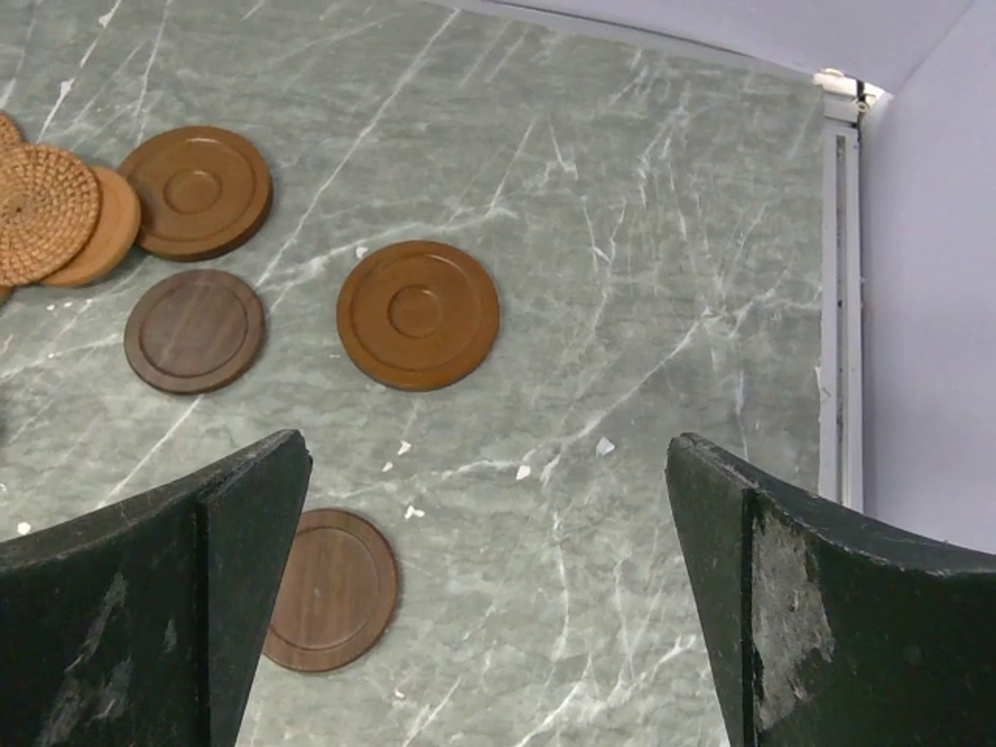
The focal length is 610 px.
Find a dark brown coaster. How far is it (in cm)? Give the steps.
Pixel: (336, 599)
Edge pixels: (316, 671), (360, 517)
Apparent span = sqrt((360 - 316)^2 + (671 - 517)^2) = 160 px
Real span: about 8.7 cm
Depth = focal length * real span / apparent span = 610 * 8.7 / 160 = 33.2 cm
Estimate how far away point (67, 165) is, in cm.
42.0
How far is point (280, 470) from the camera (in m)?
0.133
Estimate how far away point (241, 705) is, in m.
0.114
